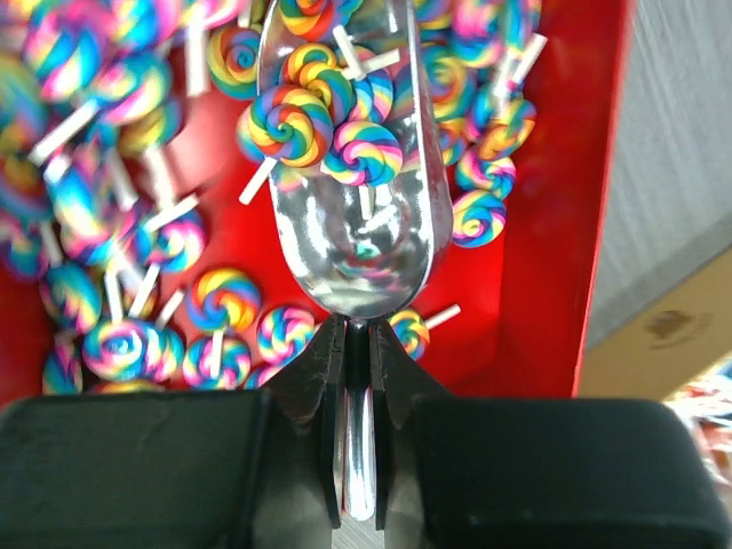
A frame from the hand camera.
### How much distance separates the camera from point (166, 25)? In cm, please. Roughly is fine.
The estimated depth of point (166, 25) from the camera is 13 cm.

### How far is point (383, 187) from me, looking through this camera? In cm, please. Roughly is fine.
From the lens, point (383, 187) is about 14 cm away.

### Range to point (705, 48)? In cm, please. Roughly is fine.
From where the picture was taken, point (705, 48) is about 20 cm away.

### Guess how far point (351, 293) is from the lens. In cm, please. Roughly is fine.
The distance from the camera to point (351, 293) is 14 cm.

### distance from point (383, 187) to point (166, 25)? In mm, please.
The estimated distance from point (166, 25) to point (383, 187) is 77 mm.

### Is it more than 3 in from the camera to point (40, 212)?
yes

